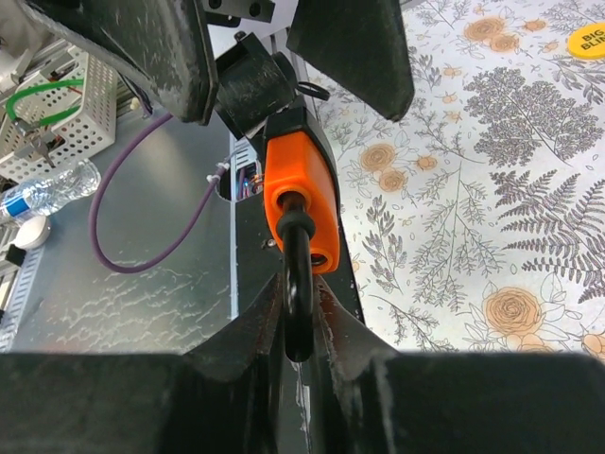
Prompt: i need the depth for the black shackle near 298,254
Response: 4.3 inches.

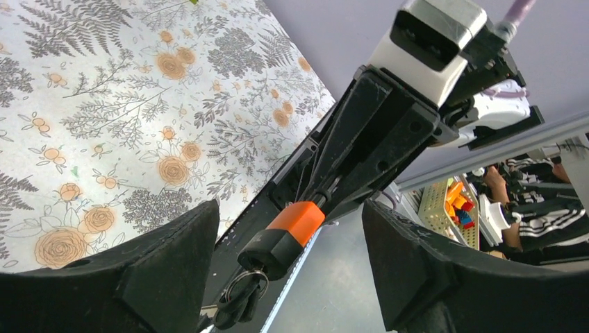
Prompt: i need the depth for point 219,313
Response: 5.8 inches.

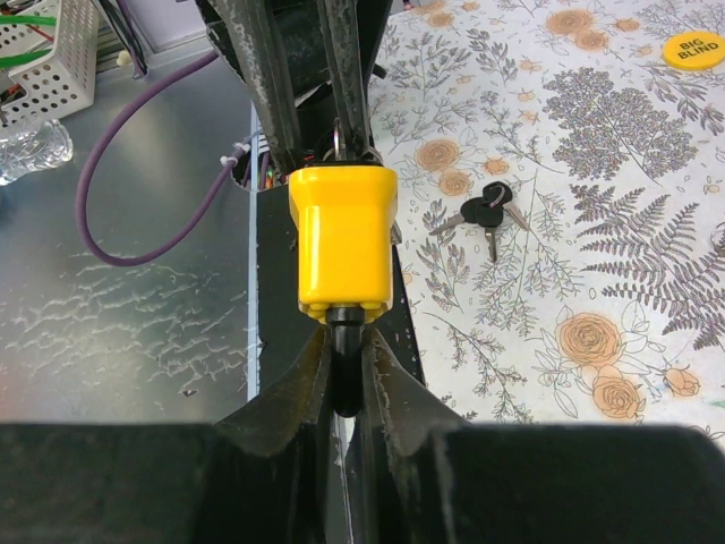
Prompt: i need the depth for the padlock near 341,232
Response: 4.7 inches.

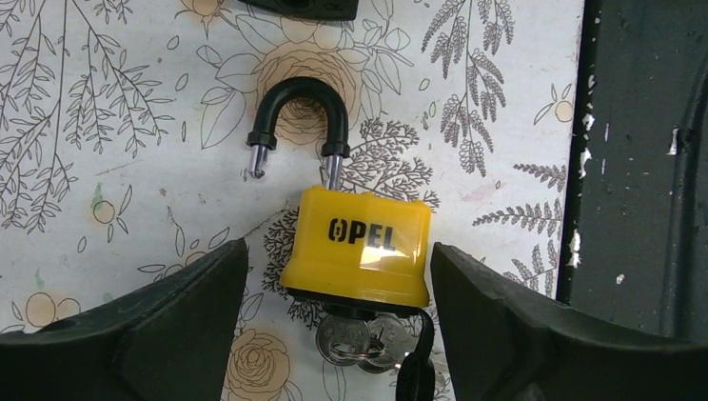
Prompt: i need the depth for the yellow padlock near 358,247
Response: 5.1 inches.

